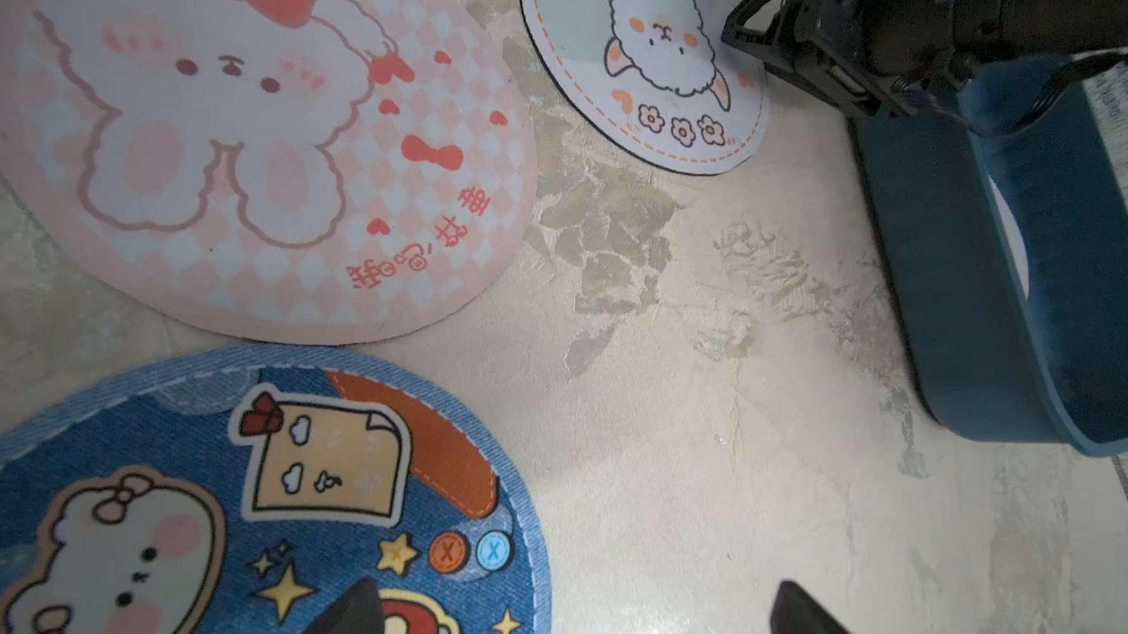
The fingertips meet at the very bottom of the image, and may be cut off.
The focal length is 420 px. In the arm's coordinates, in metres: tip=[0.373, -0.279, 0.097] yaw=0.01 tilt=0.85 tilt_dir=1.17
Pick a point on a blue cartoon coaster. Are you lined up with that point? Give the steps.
Blue cartoon coaster: at (238, 480)
Where the gripper would land if lowered vertically: (507, 560)
Error right in the picture ≈ -0.088 m
Error up in the picture ≈ 0.026 m
Picture right, in the arm's axes = (cos(yaw), sin(yaw)) = (cos(0.01), sin(0.01)) = (1.000, 0.010)
Picture up, in the arm's axes = (-sin(yaw), cos(yaw)) = (-0.010, 1.000)
Move = error right × picture right + error up × picture up = -0.088 × (1.000, 0.010) + 0.026 × (-0.010, 1.000) = (-0.088, 0.025) m
Target = tip + move = (0.373, -0.279) + (-0.088, 0.025) = (0.285, -0.254) m
Distance to move = √((-0.088)² + 0.025²) = 0.091 m
Lined up (within 0.02 m)? 0.091 ≥ 0.02, so no
